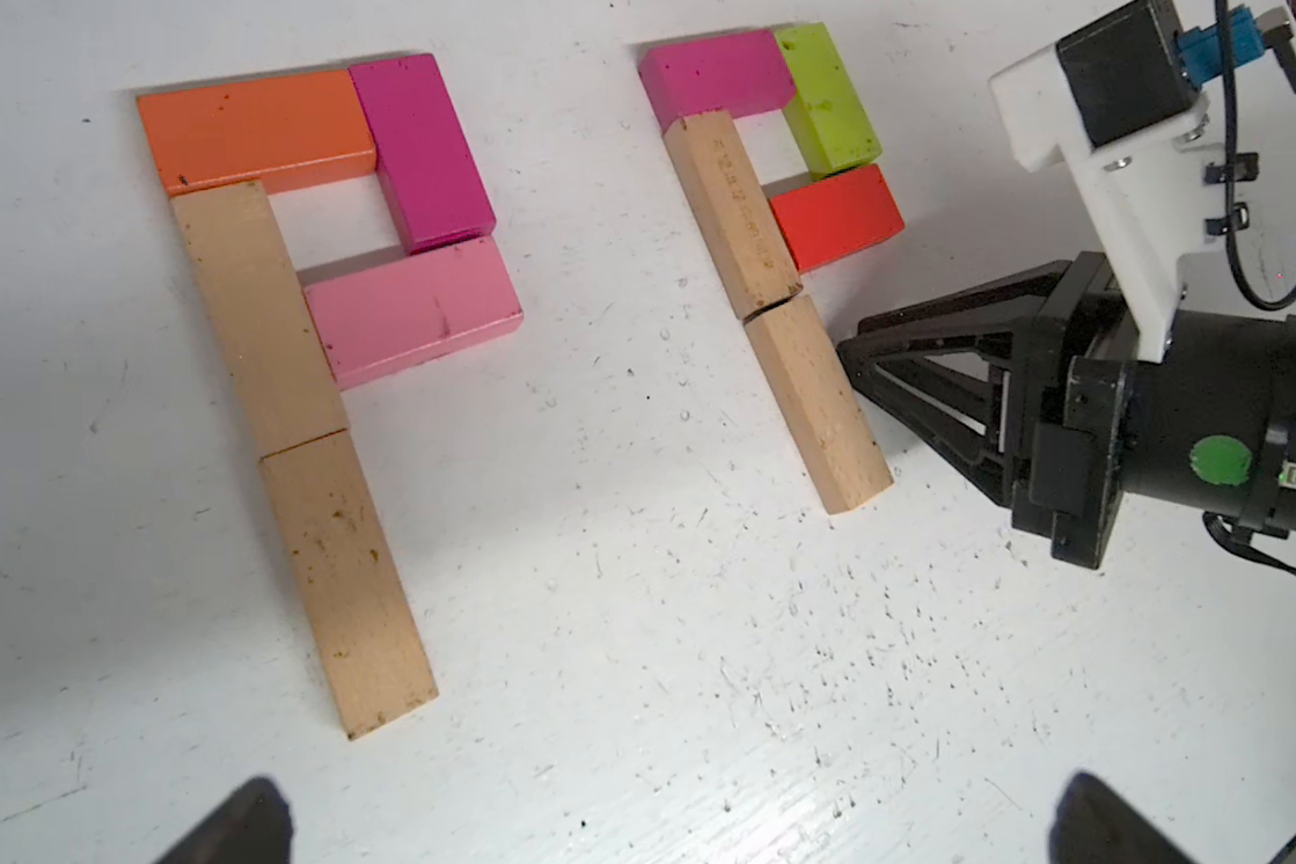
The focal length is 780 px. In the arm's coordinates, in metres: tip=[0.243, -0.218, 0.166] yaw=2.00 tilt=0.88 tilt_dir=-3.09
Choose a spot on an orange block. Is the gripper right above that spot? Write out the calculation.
Orange block: pixel (251, 143)
Where the gripper would land: (453, 720)
Gap right in the picture ≈ -0.075 m
Gap up in the picture ≈ 0.152 m
Picture right, in the arm's axes = (cos(yaw), sin(yaw)) = (cos(2.00), sin(2.00)) = (-0.416, 0.909)
Picture up, in the arm's axes = (-sin(yaw), cos(yaw)) = (-0.909, -0.416)
Move = gap right × picture right + gap up × picture up = -0.075 × (-0.416, 0.909) + 0.152 × (-0.909, -0.416) = (-0.107, -0.131) m
Goal = tip + move = (0.243, -0.218) + (-0.107, -0.131) = (0.136, -0.349) m
Length of the move = √((-0.107)² + (-0.131)²) = 0.169 m
Lined up (within 0.02 m)? 0.169 ≥ 0.02, so no
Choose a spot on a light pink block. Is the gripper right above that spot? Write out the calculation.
Light pink block: pixel (419, 316)
Where the gripper would land: (453, 720)
Gap right in the picture ≈ -0.022 m
Gap up in the picture ≈ 0.109 m
Picture right, in the arm's axes = (cos(yaw), sin(yaw)) = (cos(2.00), sin(2.00)) = (-0.416, 0.909)
Picture up, in the arm's axes = (-sin(yaw), cos(yaw)) = (-0.909, -0.416)
Move = gap right × picture right + gap up × picture up = -0.022 × (-0.416, 0.909) + 0.109 × (-0.909, -0.416) = (-0.090, -0.065) m
Goal = tip + move = (0.243, -0.218) + (-0.090, -0.065) = (0.153, -0.283) m
Length of the move = √((-0.090)² + (-0.065)²) = 0.111 m
Lined up (within 0.02 m)? 0.111 ≥ 0.02, so no
